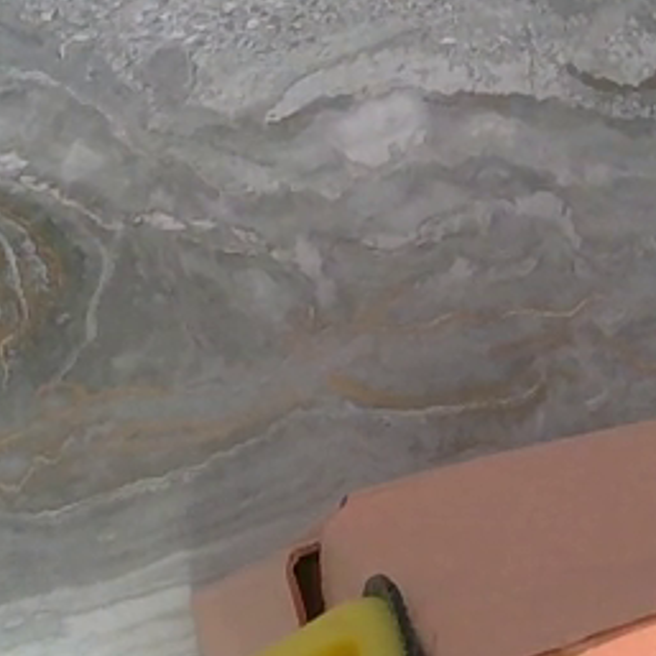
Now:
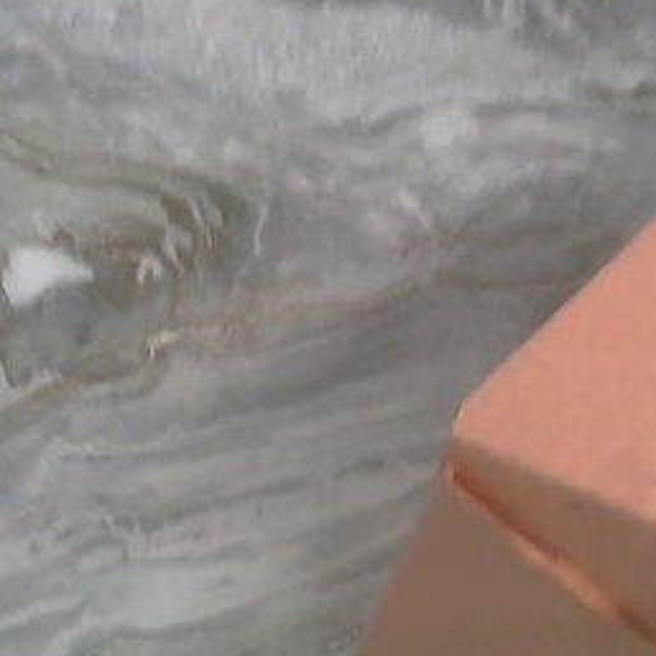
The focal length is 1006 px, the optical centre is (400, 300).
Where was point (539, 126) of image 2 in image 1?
[507, 138]
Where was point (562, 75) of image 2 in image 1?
[557, 48]
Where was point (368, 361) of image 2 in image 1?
[213, 515]
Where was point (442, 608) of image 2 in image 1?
out of view
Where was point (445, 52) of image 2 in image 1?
out of view
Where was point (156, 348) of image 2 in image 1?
out of view
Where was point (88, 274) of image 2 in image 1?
out of view
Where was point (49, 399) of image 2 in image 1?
out of view
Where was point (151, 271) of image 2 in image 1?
out of view
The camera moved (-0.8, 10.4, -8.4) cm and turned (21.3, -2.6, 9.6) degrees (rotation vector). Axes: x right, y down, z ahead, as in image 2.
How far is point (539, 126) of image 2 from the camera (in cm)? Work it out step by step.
In image 1: (507, 138)
Lens distortion: small
Corrected for the turn = (507, 138) rotated by (-21.3, 2.6, -9.6) degrees = (557, 495)
Parallax in y = 495 − 126 = 369 px
Pixels from centre = 495 − 300 = 195 px
Depth = (focal length × move down − pixels from centre × move ahead) ÷ parallax = (1006 × 10.4 − 195 × (-8.4)) ÷ 369 = (10462.4 − (-1638)) ÷ 369 = 12100.4 ÷ 369 = 32.8 cm
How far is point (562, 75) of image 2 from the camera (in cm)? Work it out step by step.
In image 1: (557, 48)
Lens distortion: small
Corrected for the turn = (557, 48) rotated by (-21.3, 2.6, -9.6) degrees = (587, 400)
Parallax in y = 400 − 75 = 325 px
Pixels from centre = 400 − 300 = 100 px
Depth = (focal length × move down − pixels from centre × move ahead) ÷ parallax = (1006 × 10.4 − 100 × (-8.4)) ÷ 325 = (10462.4 − (-840)) ÷ 325 = 11302.4 ÷ 325 = 34.8 cm
